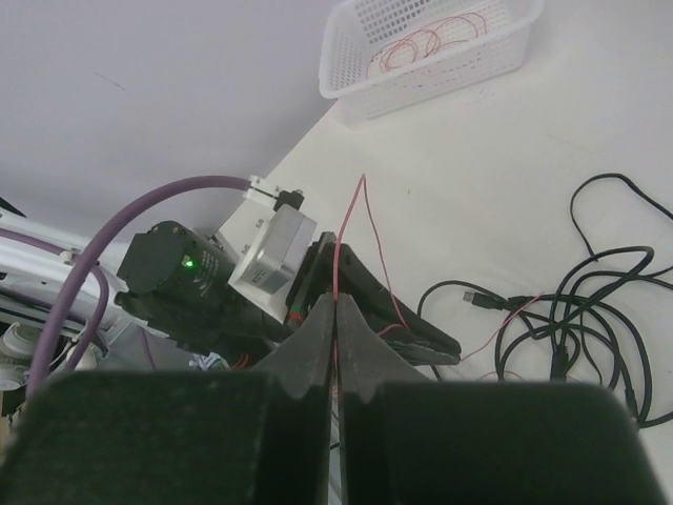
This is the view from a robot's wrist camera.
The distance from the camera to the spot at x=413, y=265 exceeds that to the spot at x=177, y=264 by thirty-two centimetres.
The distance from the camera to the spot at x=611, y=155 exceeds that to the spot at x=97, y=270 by seventeen centimetres.
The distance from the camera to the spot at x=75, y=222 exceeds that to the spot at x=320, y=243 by forty-three centimetres.
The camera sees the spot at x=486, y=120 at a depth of sixty-three centimetres.
